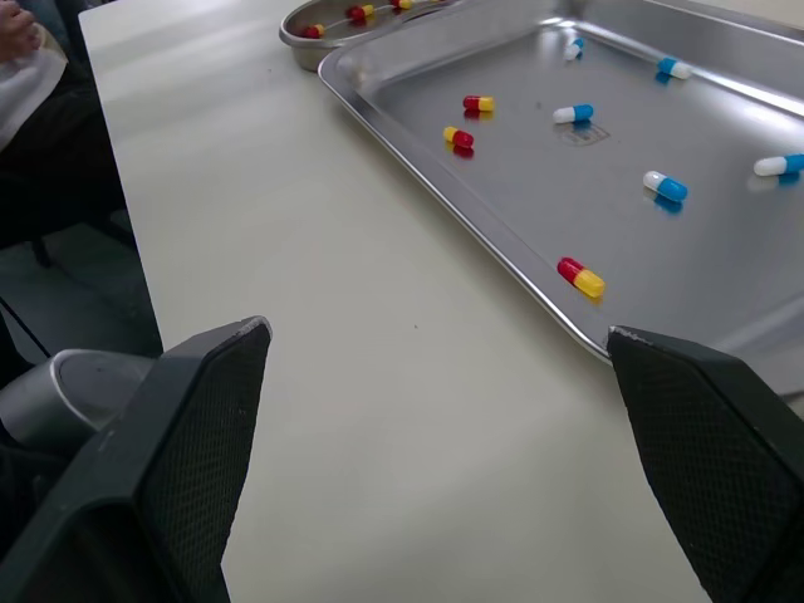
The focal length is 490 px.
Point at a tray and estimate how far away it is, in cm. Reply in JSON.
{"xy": [671, 126], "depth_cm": 24.6}
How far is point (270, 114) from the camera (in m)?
0.324
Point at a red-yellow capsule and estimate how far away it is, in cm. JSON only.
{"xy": [454, 135], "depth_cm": 25.8}
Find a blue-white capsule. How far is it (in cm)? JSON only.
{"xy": [673, 68], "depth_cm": 27.2}
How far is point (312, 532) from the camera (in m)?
0.135
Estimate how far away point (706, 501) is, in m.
0.071
